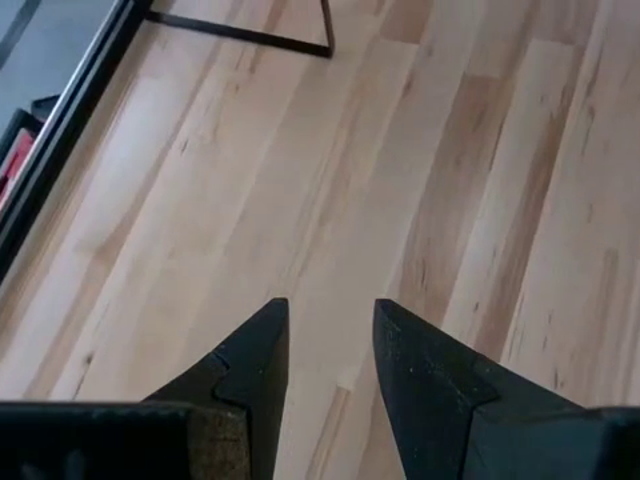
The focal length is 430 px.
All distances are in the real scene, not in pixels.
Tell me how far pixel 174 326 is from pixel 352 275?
0.488ft

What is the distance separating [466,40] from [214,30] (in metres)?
0.24

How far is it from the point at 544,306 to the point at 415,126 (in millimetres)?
172

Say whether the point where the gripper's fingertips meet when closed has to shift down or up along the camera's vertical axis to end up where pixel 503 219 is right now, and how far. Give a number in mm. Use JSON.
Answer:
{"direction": "up", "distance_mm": 36}

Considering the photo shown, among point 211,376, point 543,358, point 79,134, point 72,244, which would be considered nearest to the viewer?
point 211,376

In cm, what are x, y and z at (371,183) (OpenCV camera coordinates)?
(4.1, -4.6, 35.8)

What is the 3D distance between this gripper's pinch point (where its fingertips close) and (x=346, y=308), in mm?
224

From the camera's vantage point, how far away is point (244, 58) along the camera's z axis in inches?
16.05

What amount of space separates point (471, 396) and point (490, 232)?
0.29m

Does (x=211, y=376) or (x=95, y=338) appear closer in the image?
(x=211, y=376)

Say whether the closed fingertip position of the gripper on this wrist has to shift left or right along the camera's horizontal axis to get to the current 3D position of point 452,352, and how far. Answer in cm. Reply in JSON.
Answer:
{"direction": "right", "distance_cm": 1.9}

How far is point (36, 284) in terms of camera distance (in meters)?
0.36

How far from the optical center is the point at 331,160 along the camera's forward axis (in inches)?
14.46

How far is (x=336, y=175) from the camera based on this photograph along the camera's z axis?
36.3 centimetres

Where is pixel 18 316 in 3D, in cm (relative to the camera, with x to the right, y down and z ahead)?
(-26.3, 6.7, 35.8)

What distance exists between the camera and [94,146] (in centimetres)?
39.8

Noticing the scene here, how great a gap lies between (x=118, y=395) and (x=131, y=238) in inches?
5.12

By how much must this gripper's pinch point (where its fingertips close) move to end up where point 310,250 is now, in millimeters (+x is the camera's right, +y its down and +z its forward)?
(-13, -12, 237)

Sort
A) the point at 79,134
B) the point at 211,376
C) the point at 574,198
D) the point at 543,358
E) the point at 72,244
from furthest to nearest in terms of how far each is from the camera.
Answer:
the point at 79,134 > the point at 72,244 > the point at 574,198 > the point at 543,358 > the point at 211,376

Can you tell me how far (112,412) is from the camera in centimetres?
3.5

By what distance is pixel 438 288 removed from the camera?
1.076 feet

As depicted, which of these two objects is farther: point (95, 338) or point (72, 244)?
point (72, 244)

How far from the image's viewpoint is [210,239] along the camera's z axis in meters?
0.36

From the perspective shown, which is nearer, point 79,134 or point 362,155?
point 362,155

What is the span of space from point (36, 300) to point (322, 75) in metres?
0.32

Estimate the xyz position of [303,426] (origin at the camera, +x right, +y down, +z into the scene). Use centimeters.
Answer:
(-1.2, 13.5, 31.0)

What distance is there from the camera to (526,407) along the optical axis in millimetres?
59
